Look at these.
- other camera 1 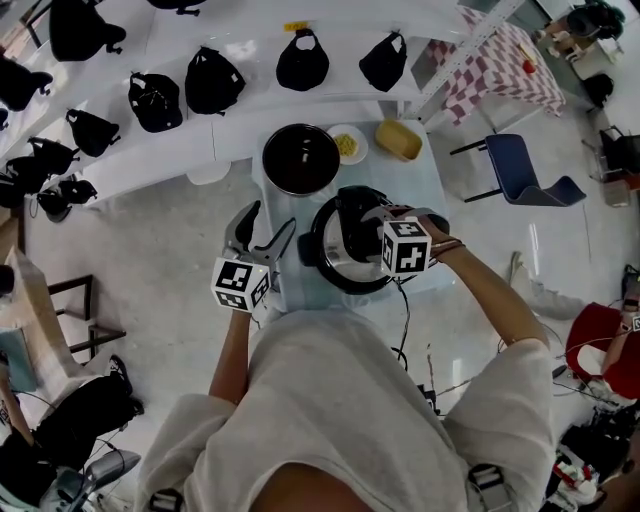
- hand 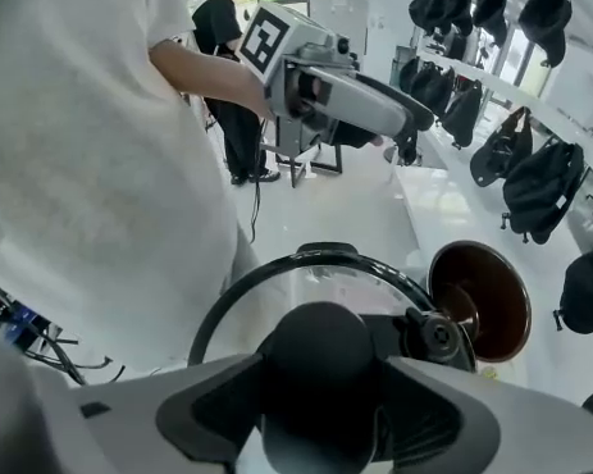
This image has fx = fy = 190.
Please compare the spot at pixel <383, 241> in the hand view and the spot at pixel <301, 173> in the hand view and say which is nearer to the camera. the spot at pixel <383, 241> in the hand view
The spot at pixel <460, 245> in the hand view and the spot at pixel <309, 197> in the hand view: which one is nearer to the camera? the spot at pixel <460, 245> in the hand view
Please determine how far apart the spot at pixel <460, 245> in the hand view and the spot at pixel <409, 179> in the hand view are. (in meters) 1.22 meters
